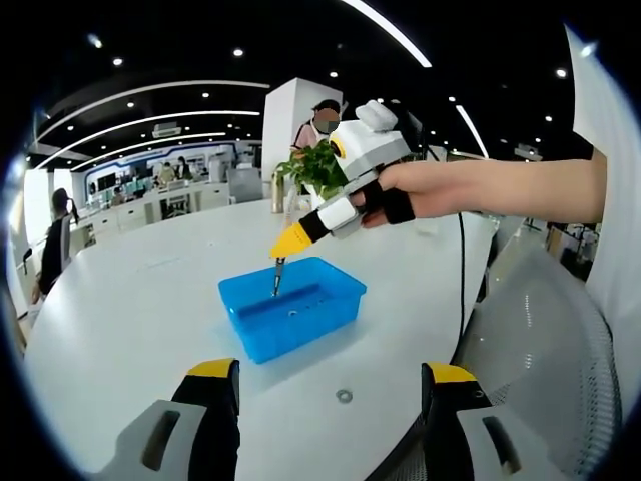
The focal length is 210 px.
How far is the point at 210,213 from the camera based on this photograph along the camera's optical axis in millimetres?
878

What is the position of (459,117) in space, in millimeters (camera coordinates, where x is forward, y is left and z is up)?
(2787, -2402, 2715)

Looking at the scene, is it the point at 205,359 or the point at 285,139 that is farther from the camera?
the point at 285,139

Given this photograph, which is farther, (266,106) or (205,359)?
(266,106)

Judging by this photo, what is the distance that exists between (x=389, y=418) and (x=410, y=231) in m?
0.654

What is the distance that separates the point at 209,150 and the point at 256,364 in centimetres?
572.8

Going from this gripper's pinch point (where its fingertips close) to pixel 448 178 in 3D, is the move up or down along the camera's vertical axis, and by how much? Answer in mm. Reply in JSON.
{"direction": "up", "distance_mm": 139}

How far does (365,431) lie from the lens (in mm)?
145

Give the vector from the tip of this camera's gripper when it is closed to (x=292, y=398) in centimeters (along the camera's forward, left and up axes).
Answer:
(6.0, 4.3, -7.8)

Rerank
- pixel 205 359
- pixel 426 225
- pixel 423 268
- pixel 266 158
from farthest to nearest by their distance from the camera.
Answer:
pixel 266 158 → pixel 426 225 → pixel 423 268 → pixel 205 359

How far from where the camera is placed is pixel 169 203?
10.983 ft

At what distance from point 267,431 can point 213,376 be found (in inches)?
4.60

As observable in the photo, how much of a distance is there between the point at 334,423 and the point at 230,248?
486mm

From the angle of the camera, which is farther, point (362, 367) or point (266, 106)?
point (266, 106)

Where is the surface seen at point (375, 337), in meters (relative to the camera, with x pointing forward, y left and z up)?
(0.263, -0.056, -0.101)

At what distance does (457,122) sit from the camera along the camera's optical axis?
3006 millimetres

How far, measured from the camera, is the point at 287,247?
0.211m

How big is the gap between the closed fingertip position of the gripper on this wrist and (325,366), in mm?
119

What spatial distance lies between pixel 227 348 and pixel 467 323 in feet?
1.152

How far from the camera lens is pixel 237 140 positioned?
4.291 meters

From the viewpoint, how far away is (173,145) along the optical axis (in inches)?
138.71

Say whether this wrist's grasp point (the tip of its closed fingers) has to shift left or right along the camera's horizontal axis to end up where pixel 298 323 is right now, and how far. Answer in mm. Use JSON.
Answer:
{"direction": "left", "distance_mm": 40}

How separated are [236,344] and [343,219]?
19.9cm

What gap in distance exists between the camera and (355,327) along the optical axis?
28.0 centimetres

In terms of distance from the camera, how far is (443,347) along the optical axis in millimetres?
239

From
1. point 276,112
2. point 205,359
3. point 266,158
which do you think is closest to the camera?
point 205,359

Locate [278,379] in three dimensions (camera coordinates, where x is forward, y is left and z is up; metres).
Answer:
(0.196, 0.058, -0.127)
